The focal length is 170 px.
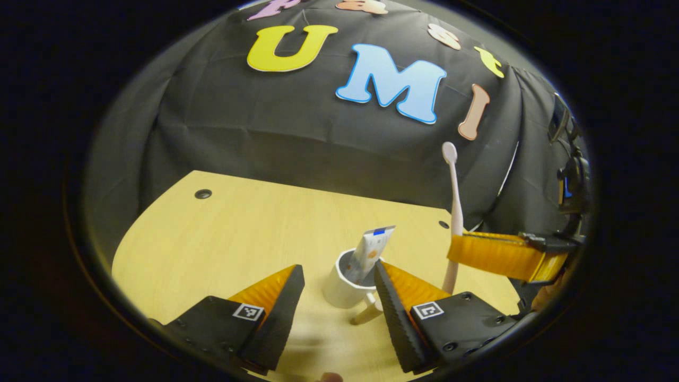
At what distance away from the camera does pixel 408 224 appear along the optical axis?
1.918 ft

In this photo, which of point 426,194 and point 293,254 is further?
point 426,194

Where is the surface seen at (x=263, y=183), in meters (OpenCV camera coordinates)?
(-0.274, -0.053, 0.565)

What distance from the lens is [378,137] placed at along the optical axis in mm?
571

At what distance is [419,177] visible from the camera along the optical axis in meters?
0.669

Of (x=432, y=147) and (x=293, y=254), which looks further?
(x=432, y=147)

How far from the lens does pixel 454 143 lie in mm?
602

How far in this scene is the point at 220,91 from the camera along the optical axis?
0.394 m

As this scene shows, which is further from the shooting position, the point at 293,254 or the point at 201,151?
the point at 201,151

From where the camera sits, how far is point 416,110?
0.522 metres

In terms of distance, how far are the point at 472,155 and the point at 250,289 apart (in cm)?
96.5

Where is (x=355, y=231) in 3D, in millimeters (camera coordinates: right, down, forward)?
(44, 111, 474)

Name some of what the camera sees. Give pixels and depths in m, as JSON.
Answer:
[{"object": "white mug", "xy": [347, 284], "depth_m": 0.206}, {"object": "toothpaste tube", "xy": [373, 247], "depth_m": 0.198}]

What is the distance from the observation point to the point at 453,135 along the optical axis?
582 mm

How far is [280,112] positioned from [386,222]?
0.562m

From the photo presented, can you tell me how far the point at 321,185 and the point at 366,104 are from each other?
0.377m

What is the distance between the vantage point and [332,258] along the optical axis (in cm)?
36.0

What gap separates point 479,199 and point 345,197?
0.835m
